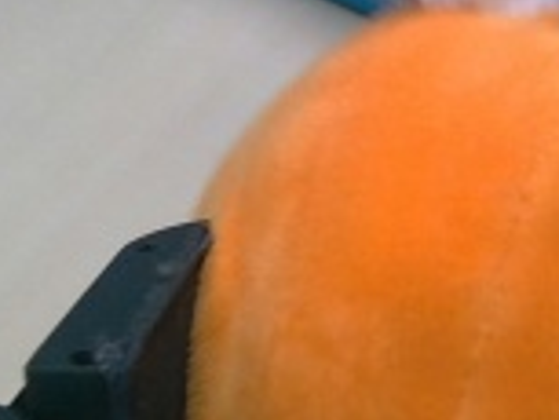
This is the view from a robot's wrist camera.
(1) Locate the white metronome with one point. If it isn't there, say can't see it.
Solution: can't see it
(2) At which pixel can you see the orange plush ball, and how far away, in millimetres? If it isn't there, say can't see it.
Solution: [480, 352], 81 mm
